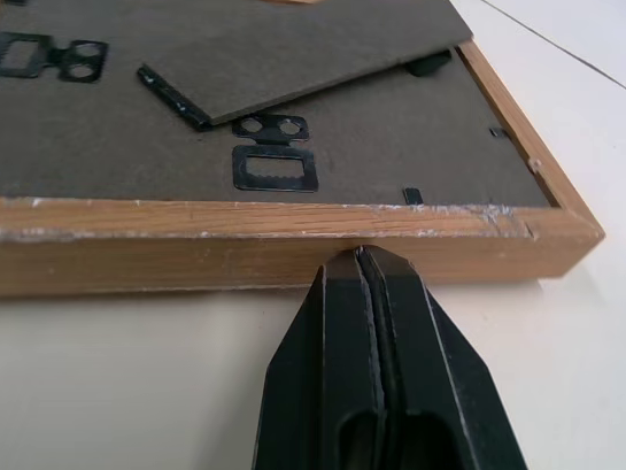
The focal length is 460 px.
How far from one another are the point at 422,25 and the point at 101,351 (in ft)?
0.495

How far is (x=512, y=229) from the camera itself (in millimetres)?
109

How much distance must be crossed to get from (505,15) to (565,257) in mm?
204

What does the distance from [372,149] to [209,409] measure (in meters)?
0.075

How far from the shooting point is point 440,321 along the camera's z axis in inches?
2.73

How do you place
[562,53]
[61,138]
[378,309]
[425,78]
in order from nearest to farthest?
[378,309] < [61,138] < [425,78] < [562,53]

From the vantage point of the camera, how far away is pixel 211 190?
9.9 cm

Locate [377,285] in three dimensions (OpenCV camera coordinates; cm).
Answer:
(1.1, 0.9, 7.7)

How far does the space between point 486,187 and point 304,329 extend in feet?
0.247

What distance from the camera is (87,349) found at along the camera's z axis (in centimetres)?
9.7

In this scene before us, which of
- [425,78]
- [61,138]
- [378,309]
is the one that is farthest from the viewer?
[425,78]

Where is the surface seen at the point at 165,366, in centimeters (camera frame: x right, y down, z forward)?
(-3.1, 2.8, 9.8)

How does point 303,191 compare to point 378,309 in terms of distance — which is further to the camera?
point 303,191

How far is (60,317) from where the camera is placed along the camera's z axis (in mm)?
100

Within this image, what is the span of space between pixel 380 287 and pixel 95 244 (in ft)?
0.169

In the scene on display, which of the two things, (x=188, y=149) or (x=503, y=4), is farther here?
(x=503, y=4)

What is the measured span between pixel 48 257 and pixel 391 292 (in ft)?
0.203

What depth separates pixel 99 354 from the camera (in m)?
0.097

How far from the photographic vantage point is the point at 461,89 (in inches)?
6.09

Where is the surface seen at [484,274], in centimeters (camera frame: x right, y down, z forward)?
(4.5, 1.0, 11.8)

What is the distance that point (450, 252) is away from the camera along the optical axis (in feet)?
0.353

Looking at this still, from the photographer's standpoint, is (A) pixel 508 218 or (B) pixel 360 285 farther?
(A) pixel 508 218

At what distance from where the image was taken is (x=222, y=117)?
4.37 inches
